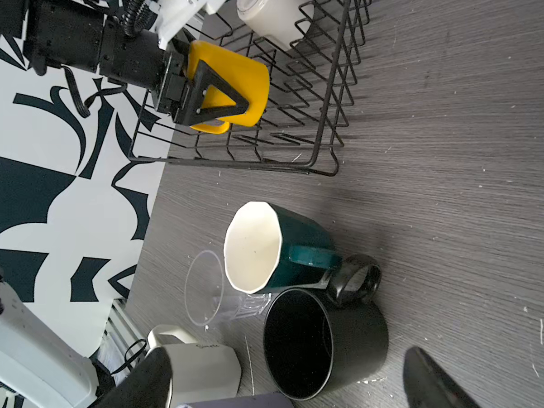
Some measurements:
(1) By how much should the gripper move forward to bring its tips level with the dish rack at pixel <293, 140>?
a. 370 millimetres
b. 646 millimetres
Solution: a.
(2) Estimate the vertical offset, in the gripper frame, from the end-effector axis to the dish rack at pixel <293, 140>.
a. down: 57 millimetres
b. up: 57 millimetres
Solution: a.
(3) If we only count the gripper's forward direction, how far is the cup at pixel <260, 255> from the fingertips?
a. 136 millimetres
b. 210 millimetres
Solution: b.
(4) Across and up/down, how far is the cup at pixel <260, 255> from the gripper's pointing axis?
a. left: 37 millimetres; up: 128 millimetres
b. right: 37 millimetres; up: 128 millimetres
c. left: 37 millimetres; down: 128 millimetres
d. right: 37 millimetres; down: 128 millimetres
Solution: c.
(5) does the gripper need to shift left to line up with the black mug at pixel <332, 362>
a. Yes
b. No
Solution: b.
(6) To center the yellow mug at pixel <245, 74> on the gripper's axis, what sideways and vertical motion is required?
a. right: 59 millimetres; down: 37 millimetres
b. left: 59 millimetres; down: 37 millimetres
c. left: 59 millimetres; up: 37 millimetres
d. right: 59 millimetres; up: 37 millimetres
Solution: c.
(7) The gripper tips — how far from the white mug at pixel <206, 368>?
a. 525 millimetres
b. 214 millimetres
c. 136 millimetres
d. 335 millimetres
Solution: d.
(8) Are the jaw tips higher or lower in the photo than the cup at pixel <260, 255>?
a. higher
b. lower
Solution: b.
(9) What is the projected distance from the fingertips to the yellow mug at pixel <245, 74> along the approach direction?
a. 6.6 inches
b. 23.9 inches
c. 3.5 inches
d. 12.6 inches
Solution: d.
